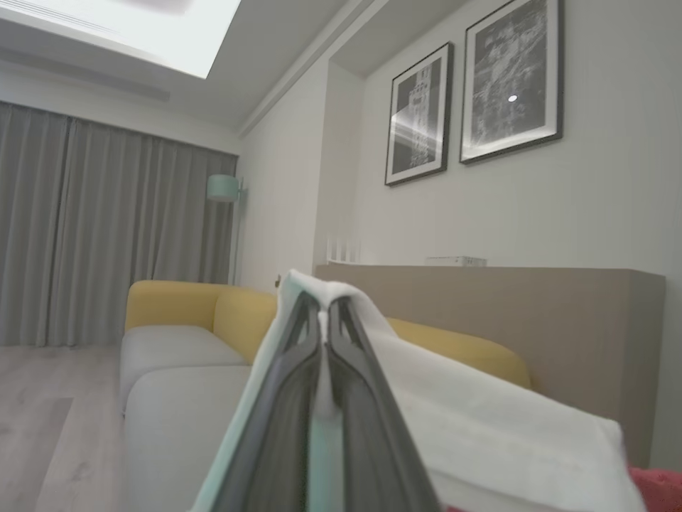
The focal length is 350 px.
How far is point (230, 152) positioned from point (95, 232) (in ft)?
5.105

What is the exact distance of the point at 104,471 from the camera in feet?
3.925

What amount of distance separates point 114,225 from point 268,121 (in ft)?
5.726

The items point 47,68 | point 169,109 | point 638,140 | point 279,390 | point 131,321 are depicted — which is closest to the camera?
point 279,390

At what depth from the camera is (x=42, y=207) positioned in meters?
2.836

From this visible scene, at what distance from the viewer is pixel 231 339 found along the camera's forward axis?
86.14 inches

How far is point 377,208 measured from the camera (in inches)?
80.72

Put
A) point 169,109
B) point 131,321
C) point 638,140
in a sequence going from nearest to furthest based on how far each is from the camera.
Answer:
point 638,140 → point 131,321 → point 169,109

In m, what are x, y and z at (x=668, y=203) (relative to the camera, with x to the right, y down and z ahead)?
(0.887, -0.144, 0.959)

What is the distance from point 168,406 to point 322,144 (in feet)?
5.442

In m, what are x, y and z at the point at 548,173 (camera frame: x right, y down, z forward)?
(0.722, -0.287, 1.251)

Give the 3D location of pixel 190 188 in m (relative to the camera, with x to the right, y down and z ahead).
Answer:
(-1.563, -0.701, 3.544)

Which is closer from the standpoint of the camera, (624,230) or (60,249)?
(624,230)

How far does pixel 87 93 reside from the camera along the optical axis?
3016 millimetres

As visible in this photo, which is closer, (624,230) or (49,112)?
(624,230)

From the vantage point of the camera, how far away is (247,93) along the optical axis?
3032 millimetres

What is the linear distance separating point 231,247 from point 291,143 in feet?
5.246

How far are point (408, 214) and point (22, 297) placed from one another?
326.5cm

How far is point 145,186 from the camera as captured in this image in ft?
10.855

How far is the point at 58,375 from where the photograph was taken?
6.996 feet

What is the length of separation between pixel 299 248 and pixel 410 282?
104.7 cm

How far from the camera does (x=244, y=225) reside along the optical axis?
3.359 metres

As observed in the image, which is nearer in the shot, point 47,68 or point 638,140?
point 638,140
